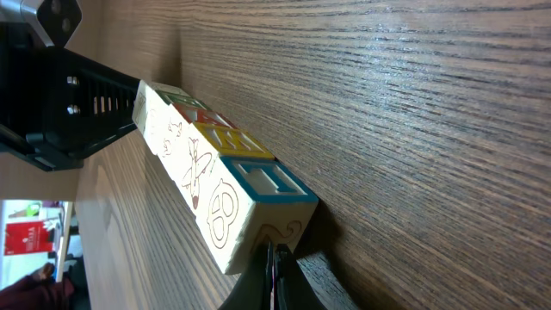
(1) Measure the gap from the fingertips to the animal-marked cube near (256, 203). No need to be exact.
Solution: The gap is 2 cm.
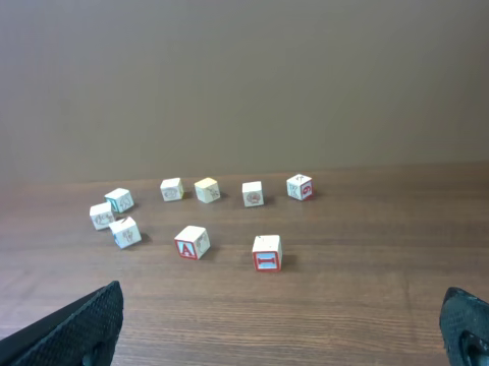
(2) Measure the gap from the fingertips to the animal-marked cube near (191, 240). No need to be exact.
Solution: The gap is 33 cm.
